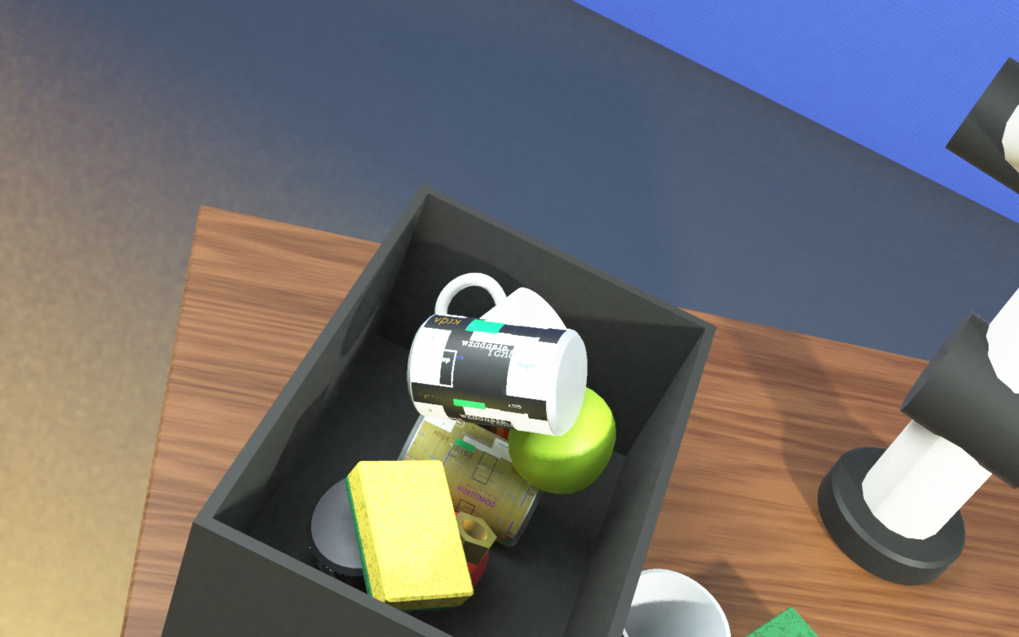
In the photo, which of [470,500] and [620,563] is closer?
[620,563]

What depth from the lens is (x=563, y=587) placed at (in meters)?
1.030

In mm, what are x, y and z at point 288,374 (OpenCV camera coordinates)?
(-183, 47, 1092)

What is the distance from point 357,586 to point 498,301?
249mm

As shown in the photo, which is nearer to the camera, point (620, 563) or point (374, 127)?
point (620, 563)

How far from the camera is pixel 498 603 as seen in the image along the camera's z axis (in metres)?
0.999

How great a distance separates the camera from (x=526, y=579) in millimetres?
1023

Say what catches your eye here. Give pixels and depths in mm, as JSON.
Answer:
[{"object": "can", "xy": [476, 474], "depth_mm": 992}]

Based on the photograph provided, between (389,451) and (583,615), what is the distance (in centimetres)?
22.0

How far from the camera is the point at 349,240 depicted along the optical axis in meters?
1.230

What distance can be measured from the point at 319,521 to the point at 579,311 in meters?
0.279

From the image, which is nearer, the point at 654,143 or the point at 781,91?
the point at 654,143

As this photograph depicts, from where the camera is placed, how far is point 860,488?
117.1 centimetres

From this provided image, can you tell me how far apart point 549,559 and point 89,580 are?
992 mm

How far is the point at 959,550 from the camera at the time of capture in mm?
1159

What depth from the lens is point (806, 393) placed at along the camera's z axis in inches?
50.86

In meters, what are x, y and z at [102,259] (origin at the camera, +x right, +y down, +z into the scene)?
(-0.687, -0.099, 2.223)

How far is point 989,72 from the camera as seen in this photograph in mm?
3104
